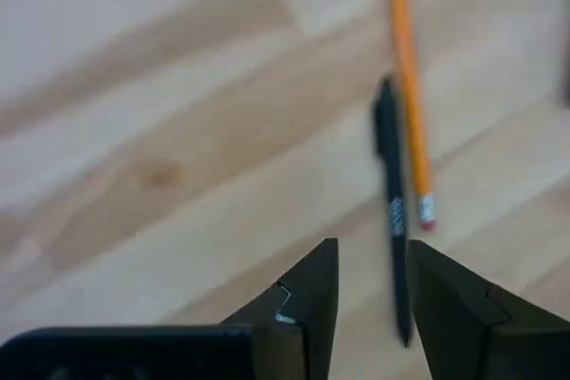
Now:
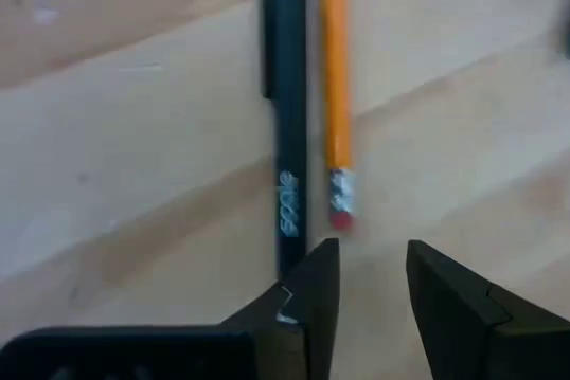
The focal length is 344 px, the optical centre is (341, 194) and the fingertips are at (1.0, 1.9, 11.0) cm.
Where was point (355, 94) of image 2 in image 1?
[431, 146]
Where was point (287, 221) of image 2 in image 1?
[397, 227]
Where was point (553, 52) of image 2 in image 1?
[558, 105]
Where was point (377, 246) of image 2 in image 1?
[451, 240]
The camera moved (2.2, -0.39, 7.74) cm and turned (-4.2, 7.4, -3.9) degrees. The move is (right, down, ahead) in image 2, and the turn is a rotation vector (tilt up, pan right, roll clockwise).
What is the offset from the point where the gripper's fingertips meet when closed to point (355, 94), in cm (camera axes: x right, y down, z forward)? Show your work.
Same point in image 1: (431, 146)
Lens distortion: small
Without the rotation = (431, 146) rotated by (4.2, -7.4, 3.9) degrees = (389, 126)
Shift in x = 389 - 355 = 34 px
Pixels from centre = 389 - 341 = 48 px
Depth = (focal length · move right - pixels from centre · move ahead) / shift = (344 · 2.2 - 48 · 7.74) / 34 = (756.8 - 371.52) / 34 = 385.28 / 34 = 11.3 cm
Right of the camera = (x - centre x) · depth / focal length = (355 - 341) · 11.3 / 344 = 0.5 cm
Down from the camera = (y - centre y) · depth / focal length = (94 - 194) · 11.3 / 344 = -3.3 cm
Offset = (right, down, depth) - fingertips = (0.5, -3.3, 11.3) - (1.0, 1.9, 11.0) = (-0.5, -5.2, 0.3) cm
Between the fingers? no
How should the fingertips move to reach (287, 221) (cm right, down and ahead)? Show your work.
Same point in image 1: (397, 227)
Lens distortion: small
Without the rotation = (397, 227) rotated by (4.2, -7.4, 3.9) degrees = (350, 204)
Shift in x = 350 - 287 = 63 px
Pixels from centre = 350 - 341 = 9 px
Depth = (focal length · move right - pixels from centre · move ahead) / shift = (344 · 2.2 - 9 · 7.74) / 63 = (756.8 - 69.66) / 63 = 687.14 / 63 = 10.9 cm
Right of the camera = (x - centre x) · depth / focal length = (287 - 341) · 10.9 / 344 = -1.7 cm
Down from the camera = (y - centre y) · depth / focal length = (221 - 194) · 10.9 / 344 = 0.9 cm
Offset = (right, down, depth) - fingertips = (-1.7, 0.9, 10.9) - (1.0, 1.9, 11.0) = (-2.7, -1.0, -0.1) cm
Between the fingers? maybe
